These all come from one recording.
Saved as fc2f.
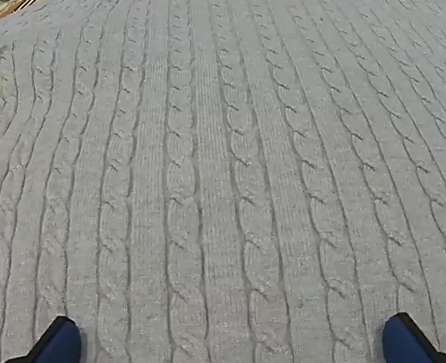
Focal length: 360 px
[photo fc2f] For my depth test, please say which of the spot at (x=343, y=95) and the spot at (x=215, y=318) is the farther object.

spot at (x=343, y=95)

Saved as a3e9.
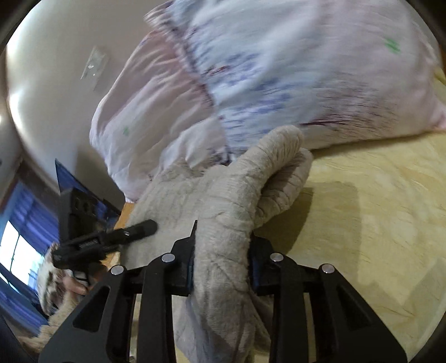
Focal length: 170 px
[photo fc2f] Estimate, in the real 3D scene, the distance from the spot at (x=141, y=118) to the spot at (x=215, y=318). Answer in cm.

10.1

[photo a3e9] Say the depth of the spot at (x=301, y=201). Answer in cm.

20.5

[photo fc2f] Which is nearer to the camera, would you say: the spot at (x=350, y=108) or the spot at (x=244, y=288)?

spot at (x=244, y=288)

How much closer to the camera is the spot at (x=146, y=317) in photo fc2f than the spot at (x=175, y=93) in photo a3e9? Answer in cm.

18.5

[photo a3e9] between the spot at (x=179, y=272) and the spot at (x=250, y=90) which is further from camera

spot at (x=250, y=90)

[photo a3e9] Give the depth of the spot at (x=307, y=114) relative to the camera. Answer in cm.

18.6

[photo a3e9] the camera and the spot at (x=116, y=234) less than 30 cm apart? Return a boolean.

True

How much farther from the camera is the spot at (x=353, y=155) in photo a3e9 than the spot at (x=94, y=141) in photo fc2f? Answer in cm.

3.0

